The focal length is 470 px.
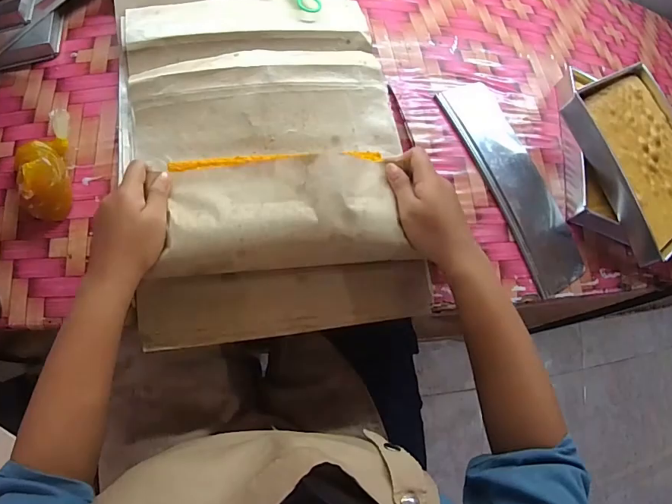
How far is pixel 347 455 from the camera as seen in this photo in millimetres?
306

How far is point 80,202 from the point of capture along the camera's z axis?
0.442 m

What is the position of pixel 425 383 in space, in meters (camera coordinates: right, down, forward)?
(0.249, 0.337, 1.185)

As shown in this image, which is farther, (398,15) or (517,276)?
(398,15)

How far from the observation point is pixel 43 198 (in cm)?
40.3

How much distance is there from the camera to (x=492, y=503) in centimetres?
34.9

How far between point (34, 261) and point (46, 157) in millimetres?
114

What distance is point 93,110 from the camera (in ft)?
1.550

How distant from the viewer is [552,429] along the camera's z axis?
1.232ft

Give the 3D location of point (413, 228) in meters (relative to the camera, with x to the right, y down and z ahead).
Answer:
(0.074, -0.022, 0.434)

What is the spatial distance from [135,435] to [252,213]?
0.281 meters

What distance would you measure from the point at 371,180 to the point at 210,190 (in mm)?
155

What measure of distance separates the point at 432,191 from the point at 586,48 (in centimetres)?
54.3

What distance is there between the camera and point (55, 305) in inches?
16.10

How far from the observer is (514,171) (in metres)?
0.562

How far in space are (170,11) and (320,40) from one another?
0.608 ft

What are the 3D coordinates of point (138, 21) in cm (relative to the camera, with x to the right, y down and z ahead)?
(-21.8, -28.0, 46.9)

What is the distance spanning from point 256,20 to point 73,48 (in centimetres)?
24.2

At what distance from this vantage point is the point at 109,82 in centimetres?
48.7
